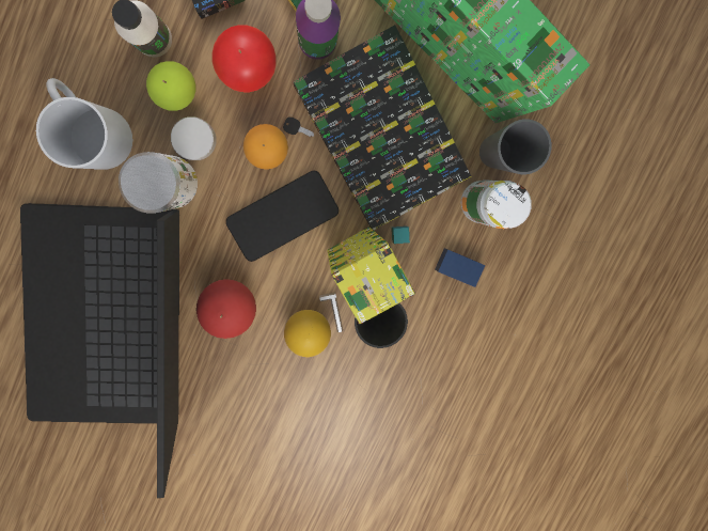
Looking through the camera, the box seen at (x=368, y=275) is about 59cm away.
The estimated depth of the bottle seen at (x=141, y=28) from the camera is 65cm.
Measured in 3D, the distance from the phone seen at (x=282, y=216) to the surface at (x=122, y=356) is 31cm.
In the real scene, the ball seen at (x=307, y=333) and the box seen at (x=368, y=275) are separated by 19cm, point to point.
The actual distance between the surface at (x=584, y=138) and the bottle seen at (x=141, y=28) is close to 62cm.
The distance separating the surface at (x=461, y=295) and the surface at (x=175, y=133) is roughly 47cm.
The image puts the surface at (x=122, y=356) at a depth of 79cm.
